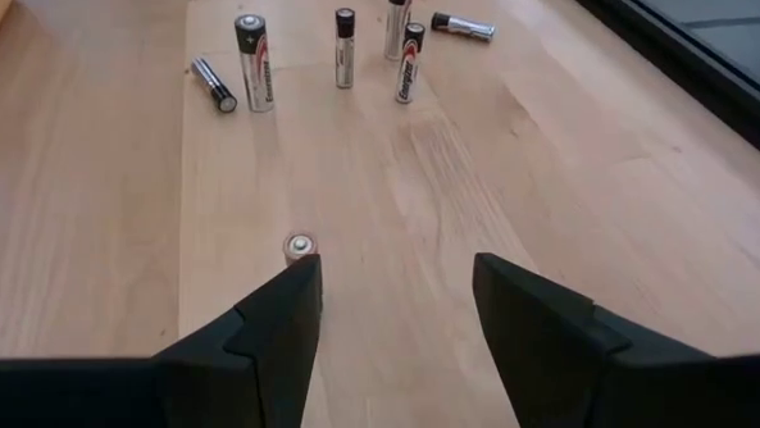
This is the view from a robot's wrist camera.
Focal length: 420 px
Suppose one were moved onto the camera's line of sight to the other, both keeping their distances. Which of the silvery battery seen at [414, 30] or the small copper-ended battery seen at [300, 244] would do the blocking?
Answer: The small copper-ended battery
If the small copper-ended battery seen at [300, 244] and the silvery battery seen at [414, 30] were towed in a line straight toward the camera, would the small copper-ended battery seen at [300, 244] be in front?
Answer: Yes
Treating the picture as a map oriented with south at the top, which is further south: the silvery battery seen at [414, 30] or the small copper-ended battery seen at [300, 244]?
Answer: The silvery battery
